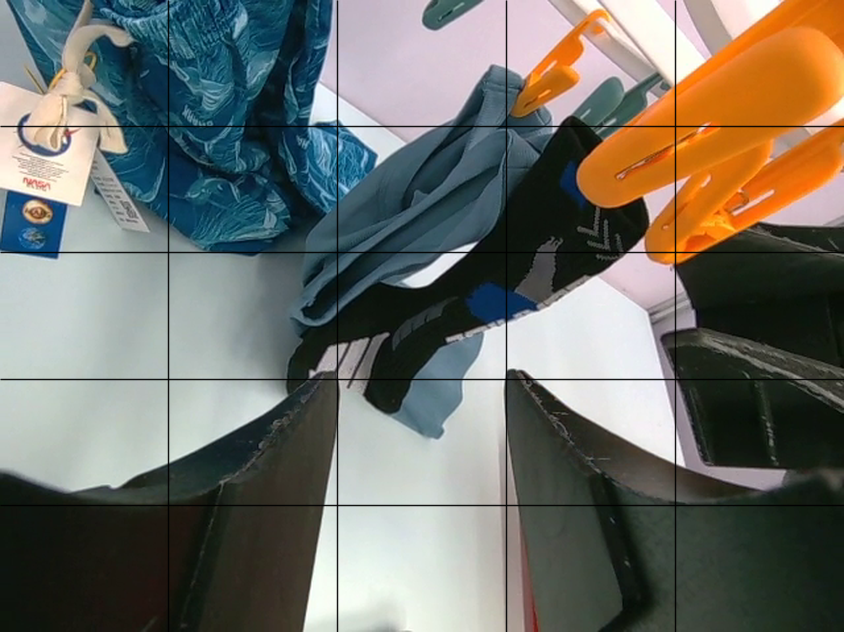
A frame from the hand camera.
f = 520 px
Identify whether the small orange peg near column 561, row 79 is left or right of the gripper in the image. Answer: Right.
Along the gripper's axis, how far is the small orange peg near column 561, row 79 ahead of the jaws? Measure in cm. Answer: About 17.0 centimeters.
